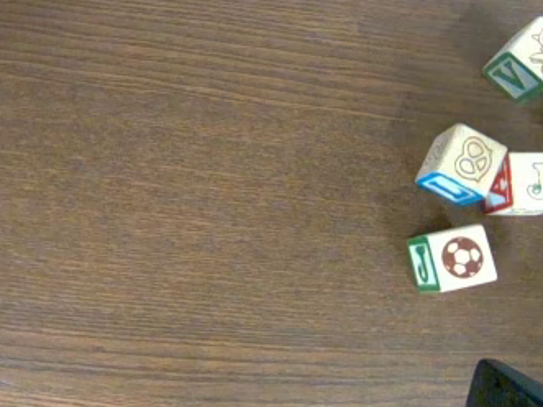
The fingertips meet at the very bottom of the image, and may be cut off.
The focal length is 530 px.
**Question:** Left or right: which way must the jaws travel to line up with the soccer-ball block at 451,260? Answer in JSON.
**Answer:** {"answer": "right"}

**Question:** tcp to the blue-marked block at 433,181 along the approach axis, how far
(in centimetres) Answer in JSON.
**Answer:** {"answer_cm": 19.8}

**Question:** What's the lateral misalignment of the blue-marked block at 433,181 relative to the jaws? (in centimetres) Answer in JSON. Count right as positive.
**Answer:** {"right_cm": 12.3}

